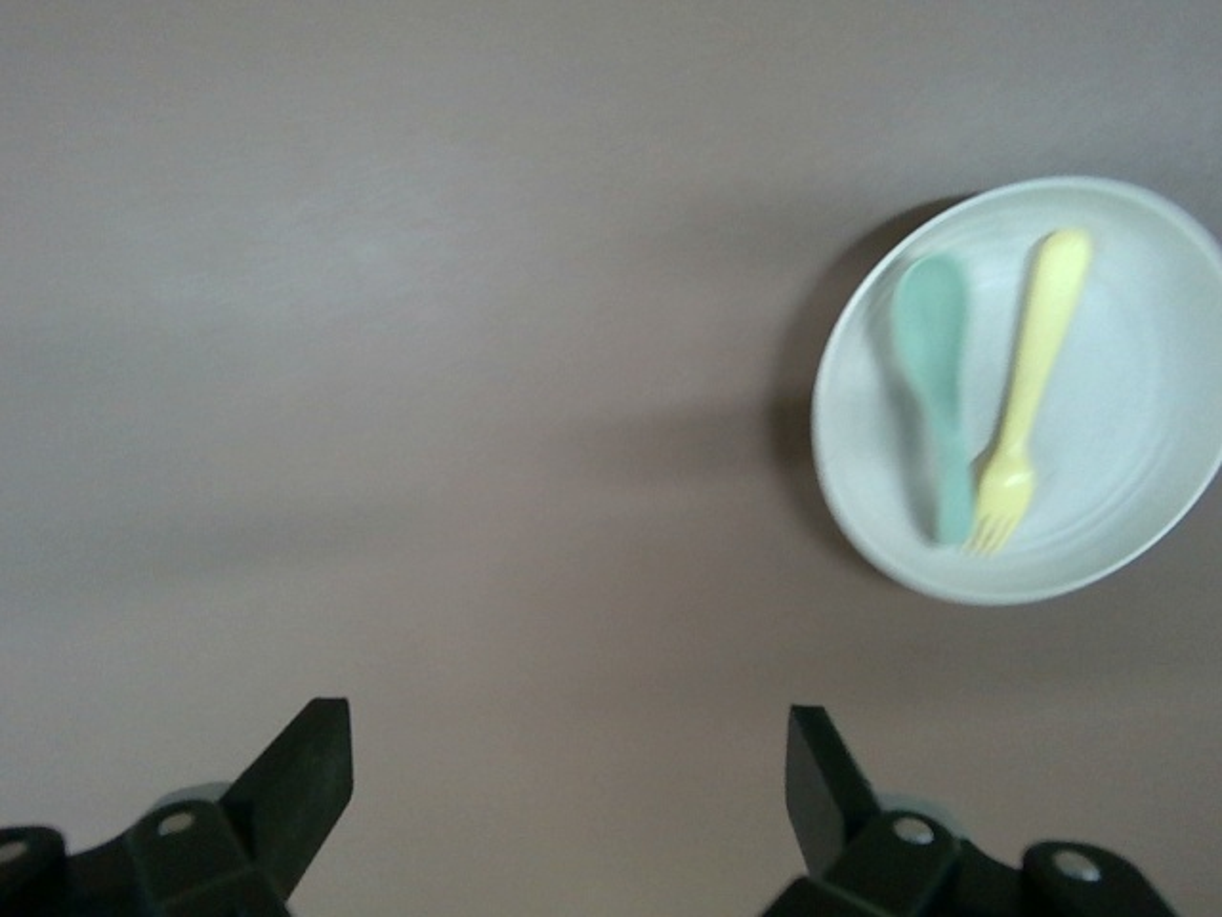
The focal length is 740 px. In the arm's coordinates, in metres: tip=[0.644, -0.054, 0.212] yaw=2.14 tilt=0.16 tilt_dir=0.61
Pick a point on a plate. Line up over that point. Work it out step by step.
Plate: at (1127, 438)
Spot straight below the gripper: (593, 482)
Error right in the picture ~ 0.272 m
Error up in the picture ~ 0.018 m
Picture right, in the arm's axes = (cos(yaw), sin(yaw)) = (cos(2.14), sin(2.14)) = (-0.539, 0.842)
Picture up, in the arm's axes = (-sin(yaw), cos(yaw)) = (-0.842, -0.539)
Move = error right * picture right + error up * picture up = 0.272 * (-0.539, 0.842) + 0.018 * (-0.842, -0.539) = (-0.162, 0.219) m
Goal = tip + move = (0.644, -0.054) + (-0.162, 0.219) = (0.482, 0.165) m
Distance to move = sqrt((-0.162)**2 + 0.219**2) = 0.272 m
Lined up to begin with (within 0.02 m)? 0.272 >= 0.02, so no
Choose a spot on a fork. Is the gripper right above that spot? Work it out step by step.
Fork: at (1062, 256)
Spot straight below the gripper: (593, 482)
Error right in the picture ~ 0.221 m
Error up in the picture ~ 0.108 m
Picture right, in the arm's axes = (cos(yaw), sin(yaw)) = (cos(2.14), sin(2.14)) = (-0.539, 0.842)
Picture up, in the arm's axes = (-sin(yaw), cos(yaw)) = (-0.842, -0.539)
Move = error right * picture right + error up * picture up = 0.221 * (-0.539, 0.842) + 0.108 * (-0.842, -0.539) = (-0.210, 0.128) m
Goal = tip + move = (0.644, -0.054) + (-0.210, 0.128) = (0.434, 0.074) m
Distance to move = sqrt((-0.210)**2 + 0.128**2) = 0.246 m
Lined up (within 0.02 m)? 0.246 >= 0.02, so no
